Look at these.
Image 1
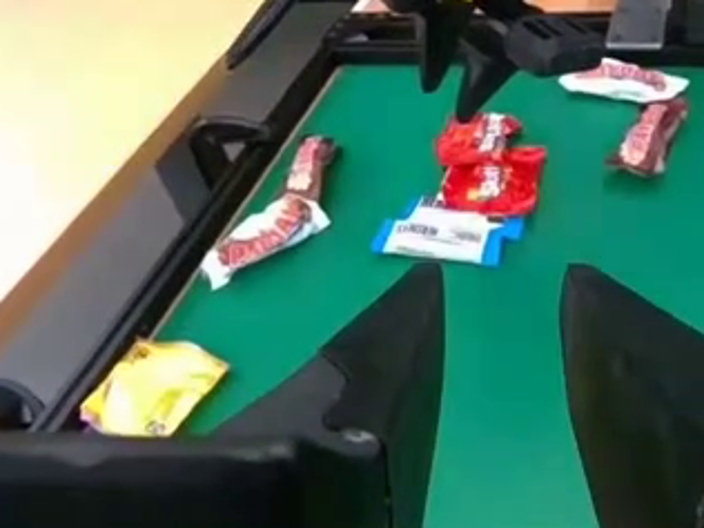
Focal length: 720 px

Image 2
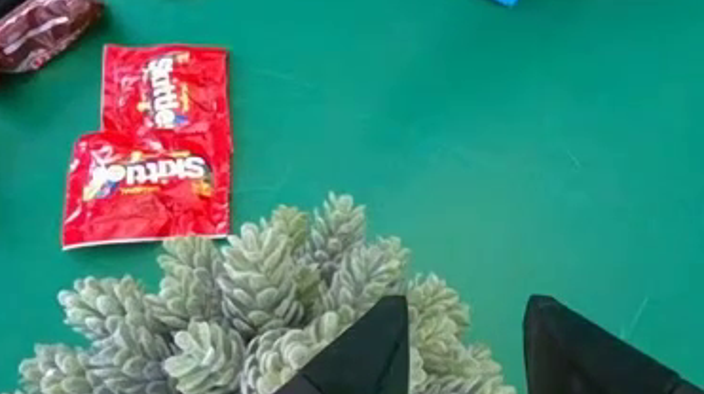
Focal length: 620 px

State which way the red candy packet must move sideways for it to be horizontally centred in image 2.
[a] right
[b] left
[a]
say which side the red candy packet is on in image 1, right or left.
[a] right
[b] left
[a]
